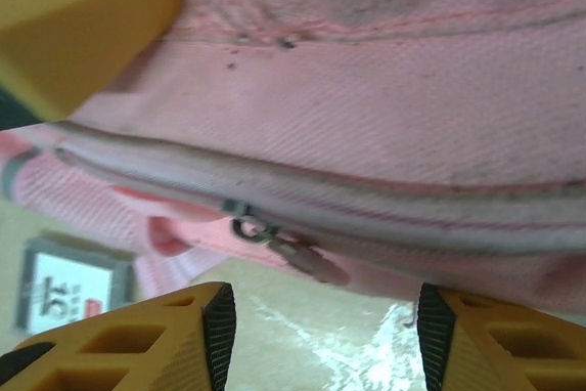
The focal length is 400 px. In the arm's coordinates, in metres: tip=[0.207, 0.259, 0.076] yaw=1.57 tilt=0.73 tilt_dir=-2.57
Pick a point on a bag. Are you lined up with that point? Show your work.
Bag: at (410, 96)
Where the gripper would land if lowered straight down: (346, 292)
Error right in the image ≈ 0.028 m
Error up in the image ≈ 0.038 m
Image right, in the arm's axes = (cos(yaw), sin(yaw)) = (cos(1.57), sin(1.57)) = (0.001, 1.000)
Image up, in the arm's axes = (-sin(yaw), cos(yaw)) = (-1.000, 0.001)
Move = error right · image right + error up · image up = 0.028 · (0.001, 1.000) + 0.038 · (-1.000, 0.001) = (-0.038, 0.028) m
New position = tip + move = (0.207, 0.259) + (-0.038, 0.028) = (0.169, 0.287) m
Distance to move = √((-0.038)² + 0.028²) = 0.047 m
Lined up (within 0.02 m)? 0.047 ≥ 0.02, so no
